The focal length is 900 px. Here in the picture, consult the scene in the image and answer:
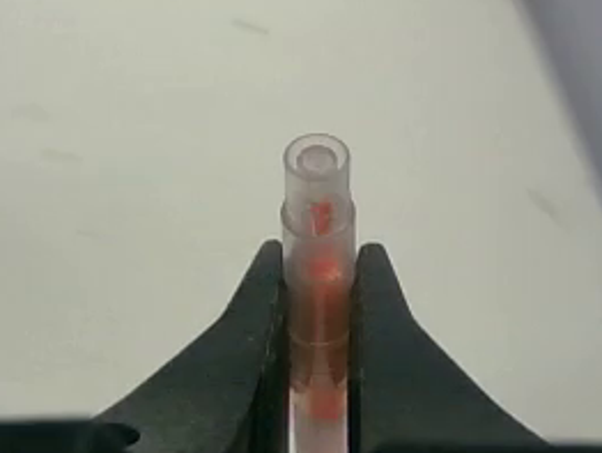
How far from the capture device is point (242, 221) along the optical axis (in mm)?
543

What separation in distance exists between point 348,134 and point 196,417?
55.6 centimetres

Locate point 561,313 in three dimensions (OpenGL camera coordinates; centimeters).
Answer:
(20.8, -6.9, -70.5)

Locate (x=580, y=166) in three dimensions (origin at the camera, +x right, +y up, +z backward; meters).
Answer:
(0.261, 0.056, -0.816)

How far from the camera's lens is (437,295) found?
62.4 centimetres

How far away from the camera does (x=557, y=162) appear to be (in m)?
0.793

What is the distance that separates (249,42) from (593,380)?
371 millimetres

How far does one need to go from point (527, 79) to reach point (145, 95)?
1.371ft

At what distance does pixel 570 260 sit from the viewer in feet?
2.438

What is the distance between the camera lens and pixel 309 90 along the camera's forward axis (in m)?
0.627

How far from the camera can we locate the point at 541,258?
2.351 feet

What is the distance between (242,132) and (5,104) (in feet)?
0.496

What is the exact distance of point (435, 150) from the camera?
2.258 ft

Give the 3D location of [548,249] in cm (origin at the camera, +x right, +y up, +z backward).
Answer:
(20.5, -1.9, -73.0)

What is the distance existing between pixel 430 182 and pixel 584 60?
1.050 feet

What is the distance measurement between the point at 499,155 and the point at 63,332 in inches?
16.61

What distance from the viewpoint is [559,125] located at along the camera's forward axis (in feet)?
2.703

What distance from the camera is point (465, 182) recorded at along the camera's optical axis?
695mm
